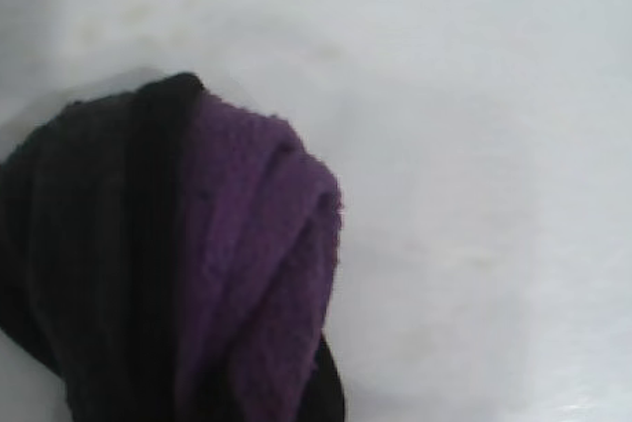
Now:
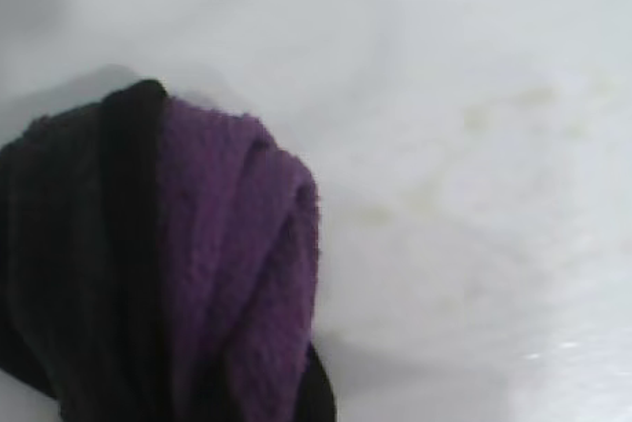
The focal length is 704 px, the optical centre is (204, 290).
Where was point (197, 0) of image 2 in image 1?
out of view
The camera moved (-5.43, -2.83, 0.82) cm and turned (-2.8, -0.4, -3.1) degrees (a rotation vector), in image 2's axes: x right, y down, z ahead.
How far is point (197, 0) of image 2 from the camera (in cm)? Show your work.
In image 1: out of view, so can't triangulate
Depth: about 14.5 cm
